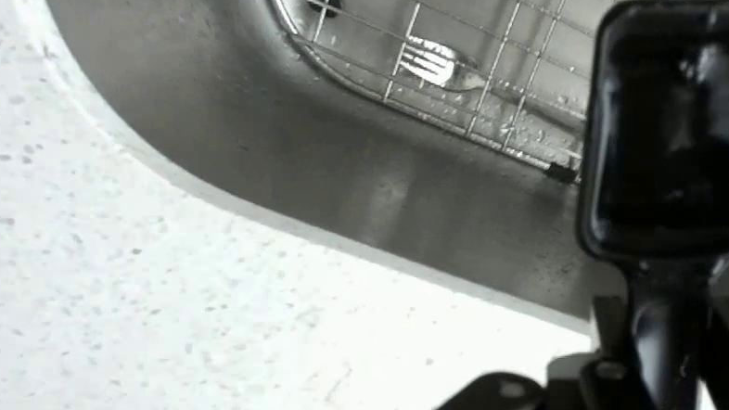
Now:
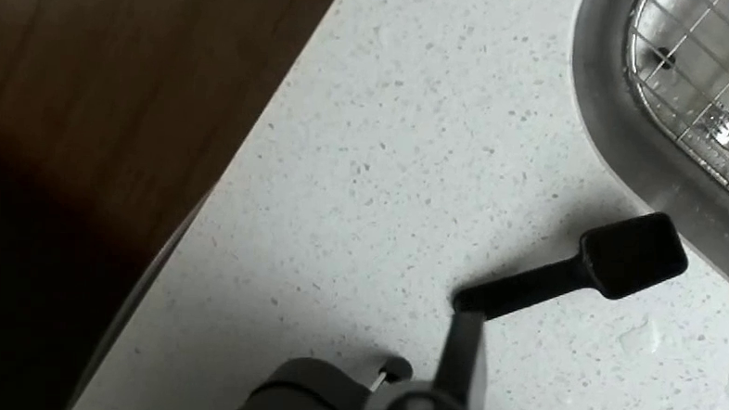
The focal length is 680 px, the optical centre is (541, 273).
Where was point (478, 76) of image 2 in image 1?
out of view
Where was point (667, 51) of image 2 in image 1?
out of view
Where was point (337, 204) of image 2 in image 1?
out of view
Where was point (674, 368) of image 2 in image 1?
out of view
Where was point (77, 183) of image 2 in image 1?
out of view
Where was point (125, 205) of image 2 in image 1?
out of view
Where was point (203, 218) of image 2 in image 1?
out of view
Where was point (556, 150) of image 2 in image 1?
[106, 193]
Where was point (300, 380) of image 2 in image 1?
out of view
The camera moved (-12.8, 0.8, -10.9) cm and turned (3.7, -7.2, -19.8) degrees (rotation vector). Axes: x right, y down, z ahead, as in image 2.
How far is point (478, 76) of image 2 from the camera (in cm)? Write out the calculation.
Match in image 1: out of view, so can't triangulate
Depth ≈ 38.9 cm
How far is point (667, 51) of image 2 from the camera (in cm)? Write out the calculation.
Match in image 1: out of view, so can't triangulate
Depth ≈ 58.3 cm
